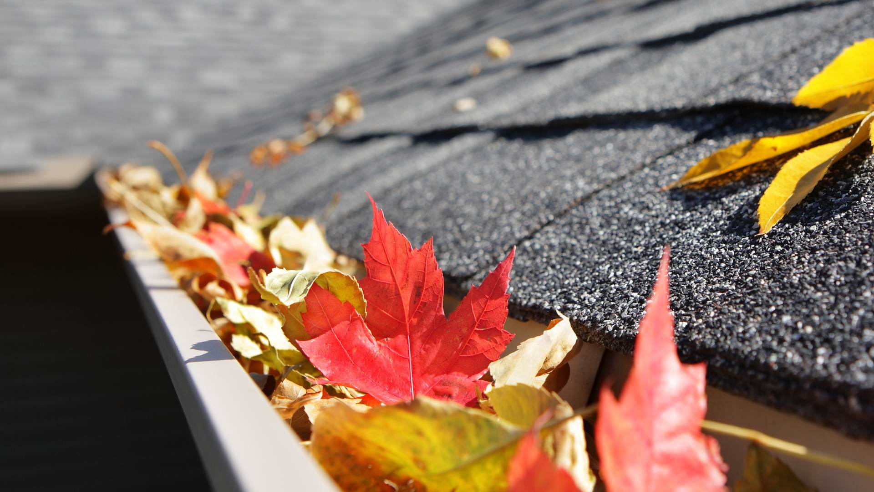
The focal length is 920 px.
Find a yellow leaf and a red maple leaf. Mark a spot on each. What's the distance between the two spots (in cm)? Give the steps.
Yellow leaf: pixel (415, 447), depth ≈ 27.0 cm
Red maple leaf: pixel (658, 414), depth ≈ 25.0 cm
Gap in the image plane ≈ 6.8 cm
Depth gap = 27.0 - 25.0 = 2.0 cm
Distance = √(gap in the image plane² + depth gap²) = √(6.8² + 2.0²) = 7.1 cm
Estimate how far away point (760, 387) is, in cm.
28.0
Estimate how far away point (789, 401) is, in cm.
27.0
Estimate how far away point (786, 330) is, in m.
0.289
